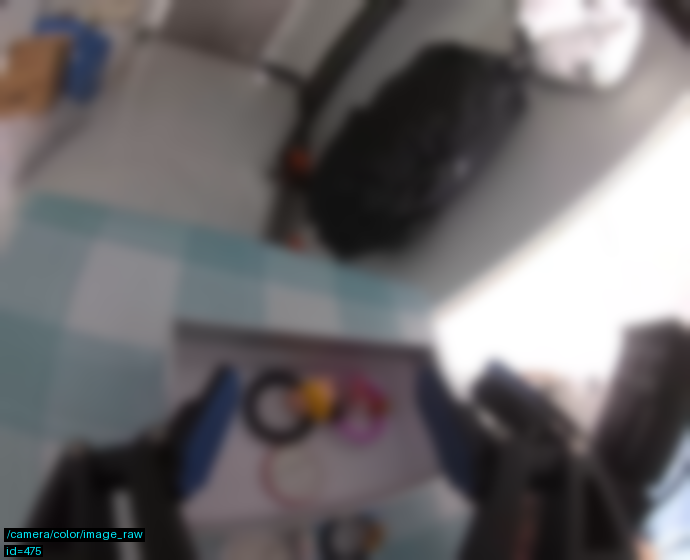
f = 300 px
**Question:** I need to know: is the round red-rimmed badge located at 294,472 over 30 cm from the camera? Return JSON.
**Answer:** {"estimate": false}

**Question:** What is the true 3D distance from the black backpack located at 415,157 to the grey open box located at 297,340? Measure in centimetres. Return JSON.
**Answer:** {"estimate_cm": 34.7}

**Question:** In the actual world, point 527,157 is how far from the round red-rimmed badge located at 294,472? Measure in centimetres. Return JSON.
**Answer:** {"estimate_cm": 48.4}

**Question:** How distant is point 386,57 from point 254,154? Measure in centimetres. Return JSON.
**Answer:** {"estimate_cm": 63.0}

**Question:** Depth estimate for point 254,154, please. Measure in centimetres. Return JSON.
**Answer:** {"estimate_cm": 110.7}

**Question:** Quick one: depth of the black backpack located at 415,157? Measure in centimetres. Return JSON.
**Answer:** {"estimate_cm": 40.7}

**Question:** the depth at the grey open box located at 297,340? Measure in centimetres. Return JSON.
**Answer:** {"estimate_cm": 16.5}

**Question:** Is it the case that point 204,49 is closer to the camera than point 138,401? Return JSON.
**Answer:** {"estimate": false}

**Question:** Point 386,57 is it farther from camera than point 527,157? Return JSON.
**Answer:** {"estimate": true}

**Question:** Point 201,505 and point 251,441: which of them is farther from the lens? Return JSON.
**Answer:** {"estimate": "point 251,441"}

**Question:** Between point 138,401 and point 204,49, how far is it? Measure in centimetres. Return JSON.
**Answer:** {"estimate_cm": 244.3}

